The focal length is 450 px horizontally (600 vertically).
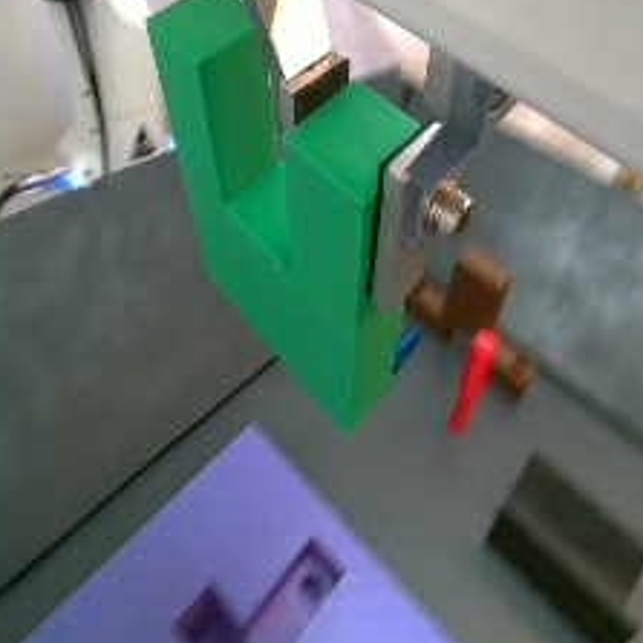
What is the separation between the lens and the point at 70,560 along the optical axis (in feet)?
1.251

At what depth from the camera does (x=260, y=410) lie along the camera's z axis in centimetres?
50.0

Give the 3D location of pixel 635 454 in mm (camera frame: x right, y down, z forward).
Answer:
(370, 117, 522)

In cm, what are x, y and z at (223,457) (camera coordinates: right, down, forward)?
(-8.6, 8.9, 39.5)

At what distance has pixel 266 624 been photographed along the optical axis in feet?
1.105

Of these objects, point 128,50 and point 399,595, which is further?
point 128,50

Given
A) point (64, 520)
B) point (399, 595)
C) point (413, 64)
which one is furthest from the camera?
point (413, 64)

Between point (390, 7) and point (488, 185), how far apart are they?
24.77 inches

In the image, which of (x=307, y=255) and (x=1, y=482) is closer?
(x=307, y=255)

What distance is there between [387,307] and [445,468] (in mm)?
386

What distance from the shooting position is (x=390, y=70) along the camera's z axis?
725 millimetres

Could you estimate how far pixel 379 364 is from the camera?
179 mm

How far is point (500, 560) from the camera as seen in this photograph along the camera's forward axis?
0.425 meters

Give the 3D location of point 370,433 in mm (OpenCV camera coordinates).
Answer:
(54, 93, 498)

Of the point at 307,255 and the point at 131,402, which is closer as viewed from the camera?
the point at 307,255

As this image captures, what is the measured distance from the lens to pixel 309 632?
31.7 centimetres

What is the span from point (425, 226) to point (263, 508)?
11.79 inches

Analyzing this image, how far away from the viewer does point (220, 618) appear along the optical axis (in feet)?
1.118

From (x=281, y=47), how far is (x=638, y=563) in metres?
0.472

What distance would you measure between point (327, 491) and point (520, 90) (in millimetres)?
410

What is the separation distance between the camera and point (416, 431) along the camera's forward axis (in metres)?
0.508

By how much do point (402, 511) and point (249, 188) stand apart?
336 mm

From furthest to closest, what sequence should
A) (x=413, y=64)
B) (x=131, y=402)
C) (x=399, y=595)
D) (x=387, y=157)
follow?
(x=413, y=64) → (x=131, y=402) → (x=399, y=595) → (x=387, y=157)
